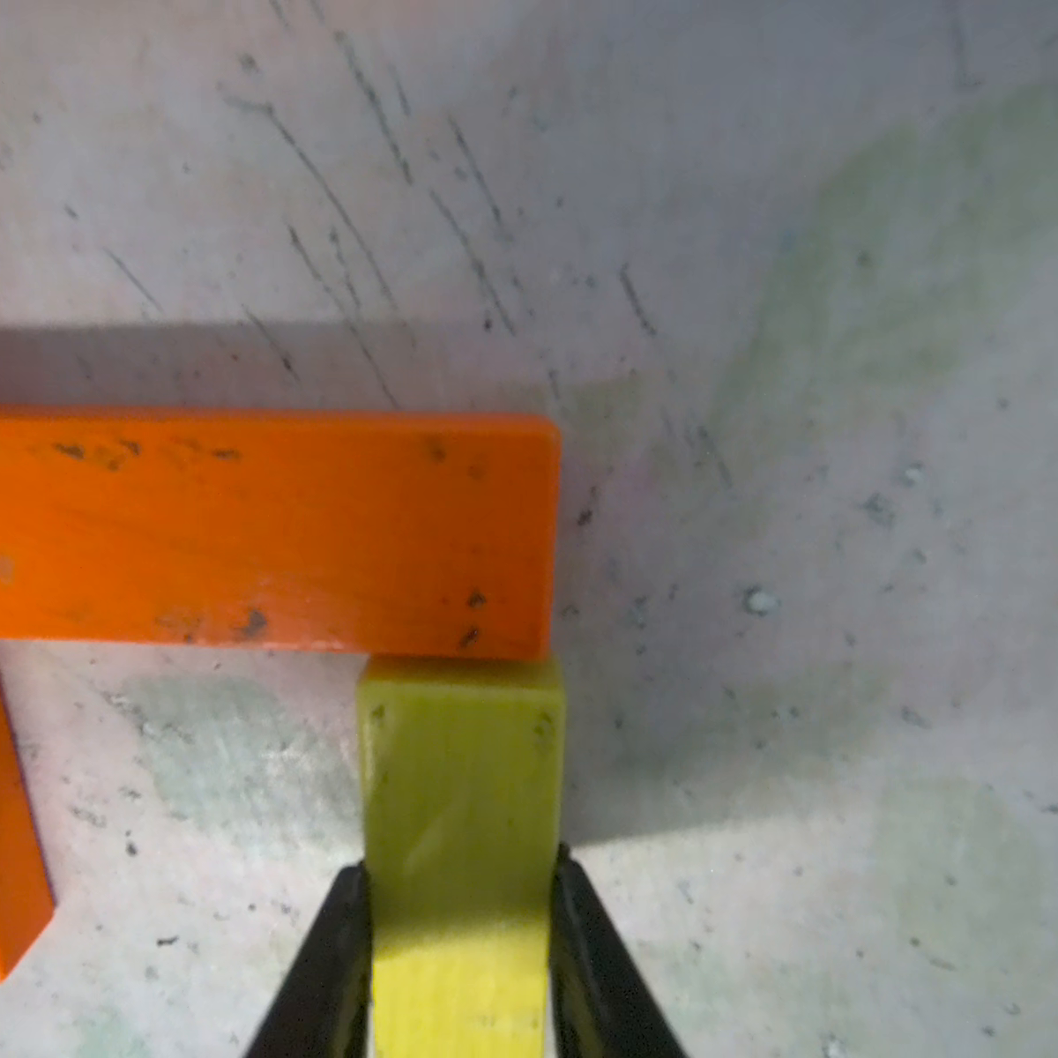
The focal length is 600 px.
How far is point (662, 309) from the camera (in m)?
0.079
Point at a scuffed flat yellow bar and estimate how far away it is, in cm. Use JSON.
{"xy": [463, 807], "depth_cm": 8.2}
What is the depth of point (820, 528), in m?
0.085
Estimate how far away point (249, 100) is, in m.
0.076
